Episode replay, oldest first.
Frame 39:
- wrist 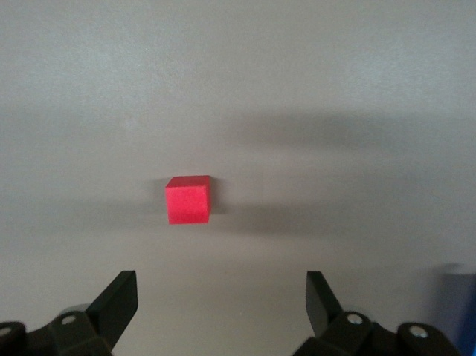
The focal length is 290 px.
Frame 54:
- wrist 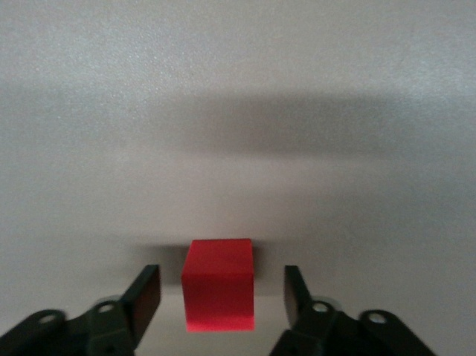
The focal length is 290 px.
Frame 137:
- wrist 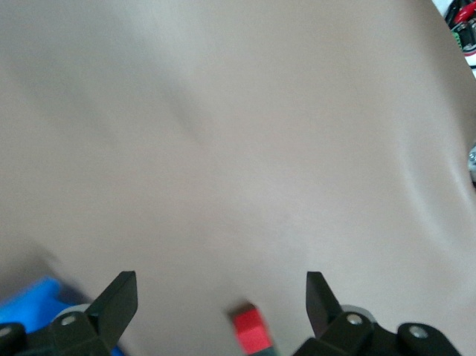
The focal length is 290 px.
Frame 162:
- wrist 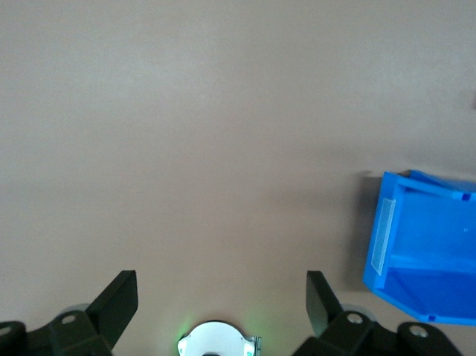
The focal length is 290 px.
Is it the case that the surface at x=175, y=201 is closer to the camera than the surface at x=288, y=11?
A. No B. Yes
A. No
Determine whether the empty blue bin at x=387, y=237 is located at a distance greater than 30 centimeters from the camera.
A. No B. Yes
B. Yes
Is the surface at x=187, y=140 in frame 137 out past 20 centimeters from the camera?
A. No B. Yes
B. Yes
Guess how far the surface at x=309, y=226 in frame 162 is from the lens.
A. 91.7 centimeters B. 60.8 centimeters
B. 60.8 centimeters
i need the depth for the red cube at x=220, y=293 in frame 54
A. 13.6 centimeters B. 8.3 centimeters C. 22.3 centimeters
A. 13.6 centimeters
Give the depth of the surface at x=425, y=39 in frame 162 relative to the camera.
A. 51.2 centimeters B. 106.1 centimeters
A. 51.2 centimeters
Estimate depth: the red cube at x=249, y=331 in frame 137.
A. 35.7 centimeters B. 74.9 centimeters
A. 35.7 centimeters
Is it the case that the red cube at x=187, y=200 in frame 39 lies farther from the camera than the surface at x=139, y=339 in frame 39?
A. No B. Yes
A. No
